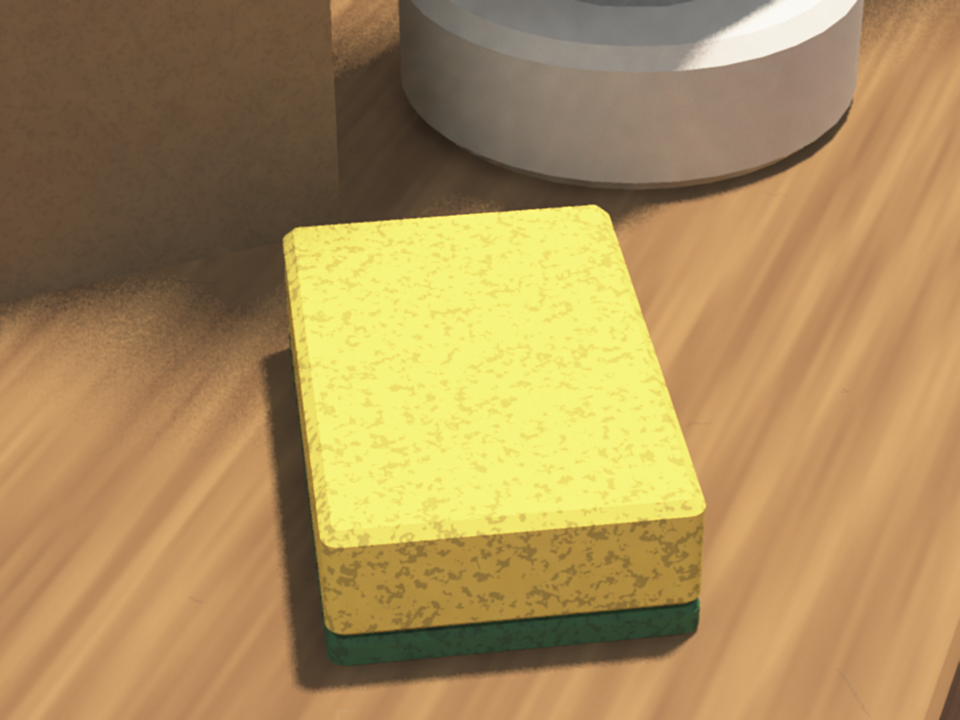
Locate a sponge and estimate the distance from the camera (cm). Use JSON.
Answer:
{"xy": [486, 438], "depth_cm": 41.8}

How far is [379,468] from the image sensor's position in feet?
1.350

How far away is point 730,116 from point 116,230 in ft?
0.435

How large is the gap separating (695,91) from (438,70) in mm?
59

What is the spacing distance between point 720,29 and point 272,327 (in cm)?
11.6

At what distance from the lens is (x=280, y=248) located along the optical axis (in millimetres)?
521

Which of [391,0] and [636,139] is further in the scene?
[391,0]

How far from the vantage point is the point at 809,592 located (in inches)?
16.85

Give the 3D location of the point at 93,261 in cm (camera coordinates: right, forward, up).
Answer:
(-8.0, 50.9, 2.0)

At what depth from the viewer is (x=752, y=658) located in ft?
1.359

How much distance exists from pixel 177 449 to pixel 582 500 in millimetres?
95

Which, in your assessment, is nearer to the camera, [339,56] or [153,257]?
[153,257]

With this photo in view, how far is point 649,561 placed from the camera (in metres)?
0.408

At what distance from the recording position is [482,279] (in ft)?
1.505

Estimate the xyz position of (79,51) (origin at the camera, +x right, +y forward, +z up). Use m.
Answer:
(-0.078, 0.482, 0.060)

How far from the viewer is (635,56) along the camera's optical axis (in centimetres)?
52.0

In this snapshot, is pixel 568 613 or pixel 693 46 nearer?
pixel 568 613

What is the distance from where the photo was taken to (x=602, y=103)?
524 mm
